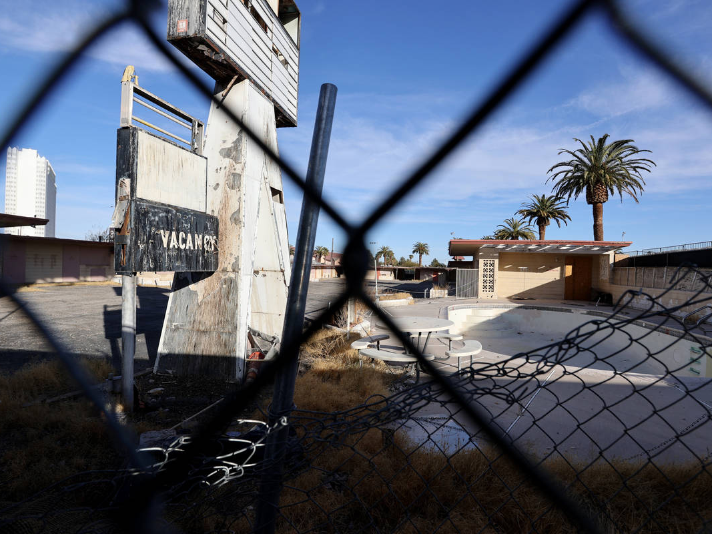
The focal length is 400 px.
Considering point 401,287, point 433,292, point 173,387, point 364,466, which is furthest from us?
point 401,287

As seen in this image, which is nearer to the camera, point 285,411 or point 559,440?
point 285,411

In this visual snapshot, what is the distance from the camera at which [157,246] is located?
3.77 m

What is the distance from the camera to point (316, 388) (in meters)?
5.01

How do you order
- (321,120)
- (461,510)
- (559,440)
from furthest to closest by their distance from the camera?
(559,440) > (461,510) > (321,120)

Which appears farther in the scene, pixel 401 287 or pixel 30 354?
pixel 401 287

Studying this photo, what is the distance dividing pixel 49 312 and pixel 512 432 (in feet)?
46.5

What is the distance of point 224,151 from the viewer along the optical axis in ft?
18.3

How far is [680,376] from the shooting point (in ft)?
24.2

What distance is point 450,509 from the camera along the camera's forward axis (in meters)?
2.43

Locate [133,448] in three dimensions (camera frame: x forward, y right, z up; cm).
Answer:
(123, -69, -57)

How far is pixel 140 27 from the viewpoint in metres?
0.79

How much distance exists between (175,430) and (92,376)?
238 centimetres

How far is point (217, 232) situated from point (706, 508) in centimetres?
539

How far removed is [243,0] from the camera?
4.51m

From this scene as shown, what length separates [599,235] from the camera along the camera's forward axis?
772 inches

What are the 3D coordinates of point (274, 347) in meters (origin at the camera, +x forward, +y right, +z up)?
(6.49, -1.33, -1.32)

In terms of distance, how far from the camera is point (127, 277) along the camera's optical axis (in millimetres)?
3905

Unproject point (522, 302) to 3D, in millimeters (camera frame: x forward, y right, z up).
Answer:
(19465, 8243, -1741)

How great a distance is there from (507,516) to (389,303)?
13.5 metres

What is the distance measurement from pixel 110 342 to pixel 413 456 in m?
7.50

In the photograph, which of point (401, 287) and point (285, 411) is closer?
point (285, 411)

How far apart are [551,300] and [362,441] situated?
20.3 m
